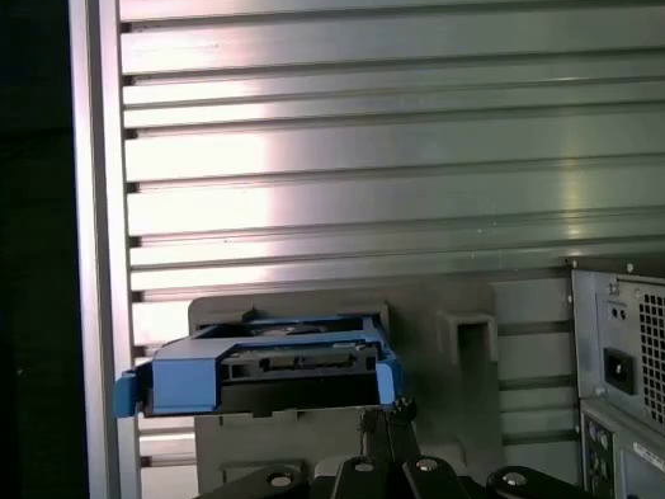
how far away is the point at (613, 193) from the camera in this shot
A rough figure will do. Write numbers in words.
Thirty-six centimetres.

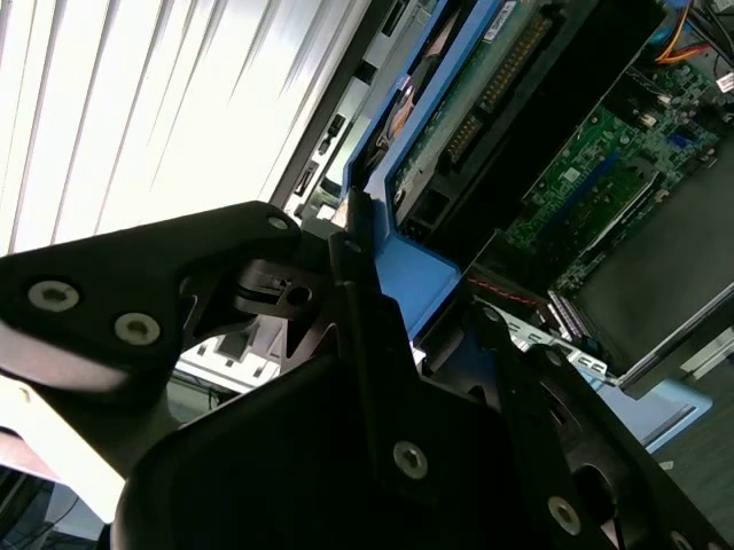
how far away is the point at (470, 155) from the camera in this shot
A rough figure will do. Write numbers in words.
Thirteen centimetres.

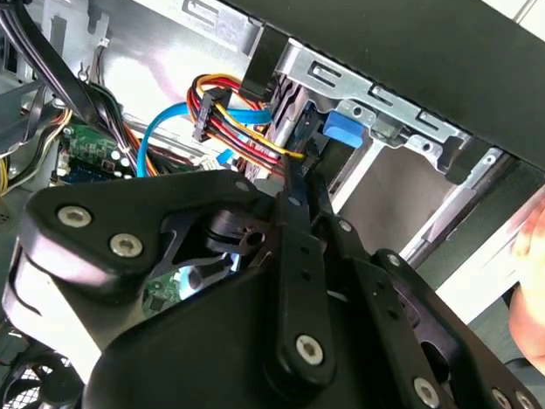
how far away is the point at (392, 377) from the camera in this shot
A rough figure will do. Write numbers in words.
Seven centimetres.

